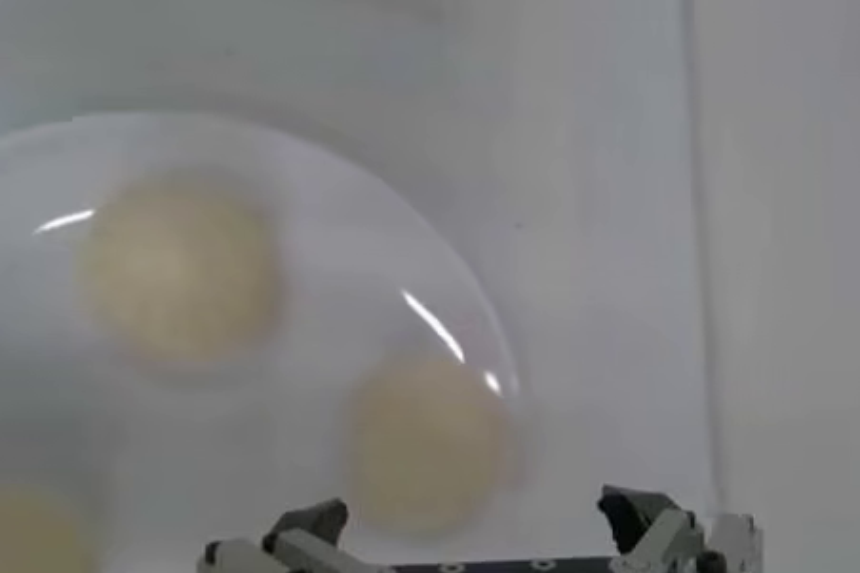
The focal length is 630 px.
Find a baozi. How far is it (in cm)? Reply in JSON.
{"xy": [429, 442], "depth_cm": 33.7}
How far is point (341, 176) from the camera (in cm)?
32.6
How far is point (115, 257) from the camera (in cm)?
27.9
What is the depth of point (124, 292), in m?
0.279
